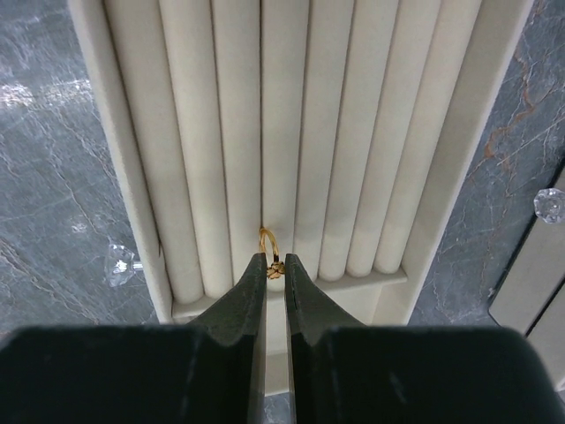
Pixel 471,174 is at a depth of 183 mm.
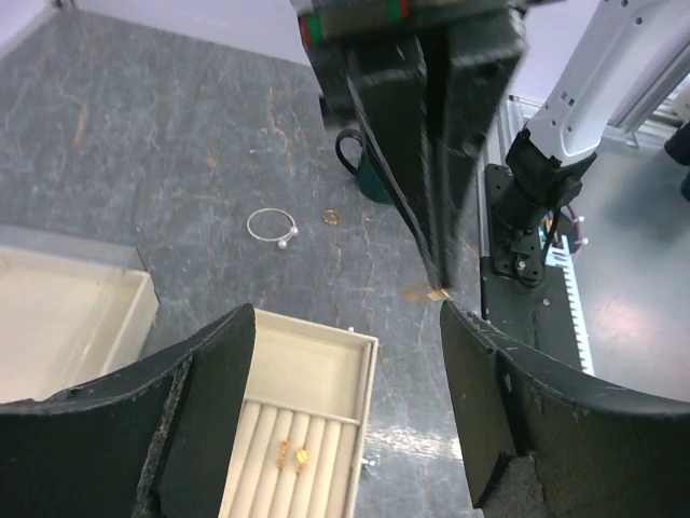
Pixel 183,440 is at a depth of 87 mm.
